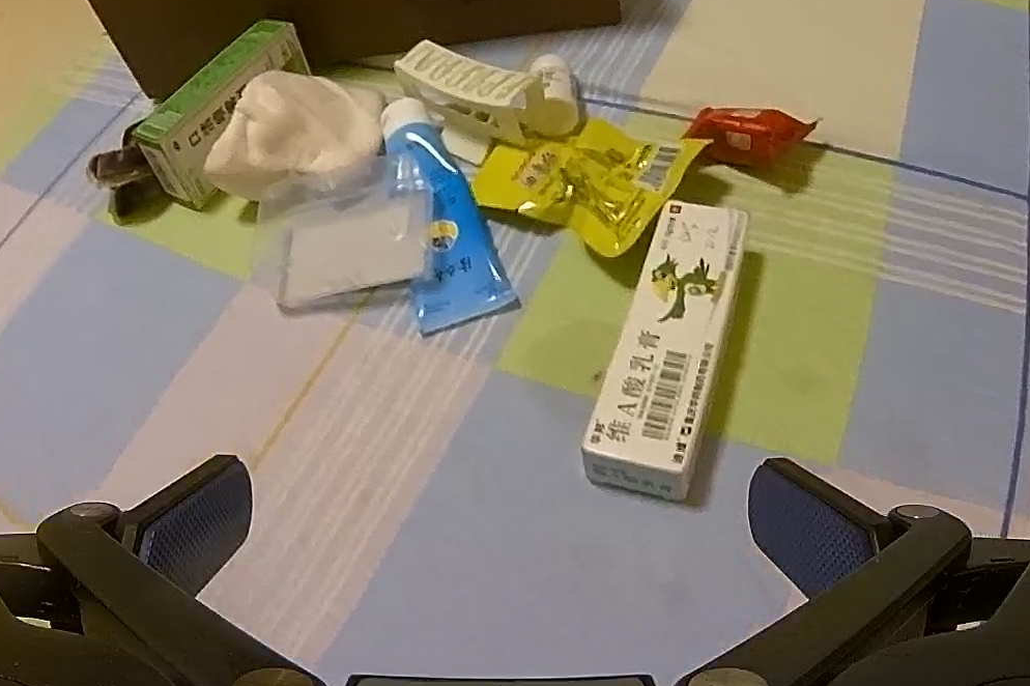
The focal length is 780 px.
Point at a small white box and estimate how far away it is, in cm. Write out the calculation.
Pixel: (659, 377)
Endpoints: (621, 334), (720, 359)
Size in pixels = √((720 - 621)² + (359 - 334)²) = 102 px
Actual size ≈ 3.9 cm
Distance = focal length × actual size / size in pixels = 780 × 3.9 / 102 = 29.8 cm
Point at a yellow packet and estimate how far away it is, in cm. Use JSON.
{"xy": [596, 181], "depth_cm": 36.1}
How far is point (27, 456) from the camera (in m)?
0.342
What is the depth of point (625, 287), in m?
0.344
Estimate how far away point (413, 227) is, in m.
0.374
